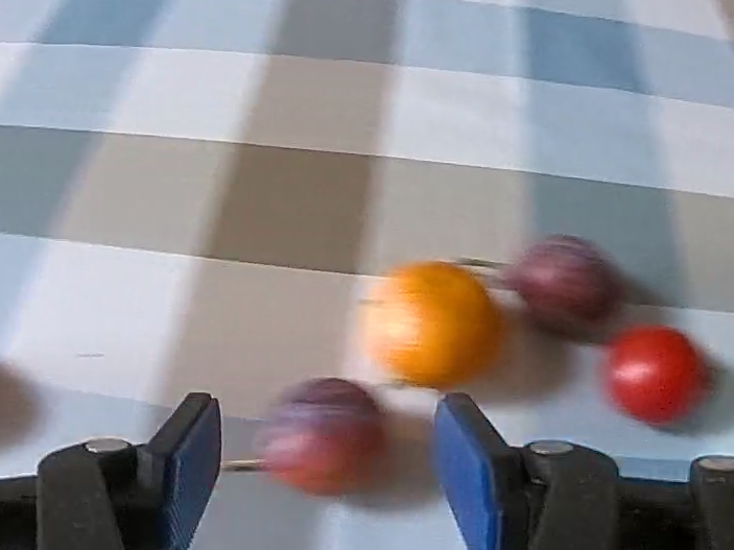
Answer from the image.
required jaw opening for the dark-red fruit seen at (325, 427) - 36 mm
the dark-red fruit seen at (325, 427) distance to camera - 219 mm
